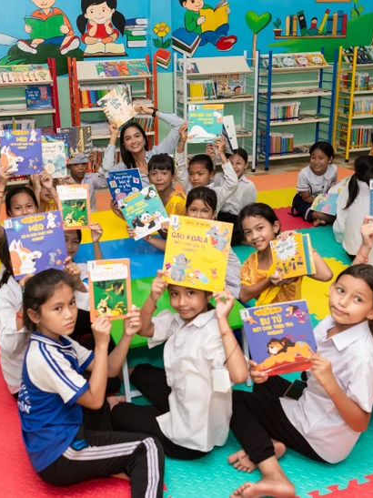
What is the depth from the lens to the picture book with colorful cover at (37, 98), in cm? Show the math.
Opposite edges: (25, 96), (52, 96)
Actual size across the view ≈ 32.7 cm
Apparent size = 52 − 25 = 27 px
Focal length ≈ 540 px
Distance from the camera = focal length × actual size ÷ apparent size = 540 × 32.7 ÷ 27 = 654.0 cm
